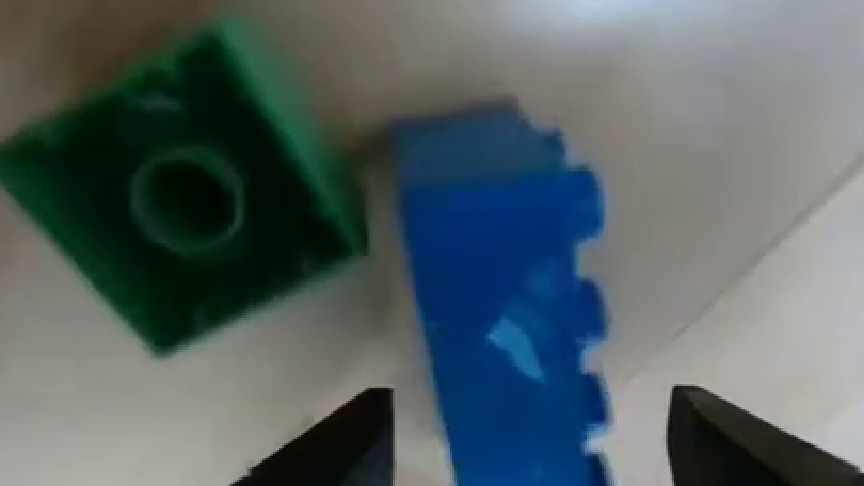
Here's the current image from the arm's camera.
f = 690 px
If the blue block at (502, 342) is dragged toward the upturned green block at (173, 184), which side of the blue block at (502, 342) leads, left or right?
Left
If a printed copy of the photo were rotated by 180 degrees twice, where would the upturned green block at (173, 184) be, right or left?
Left
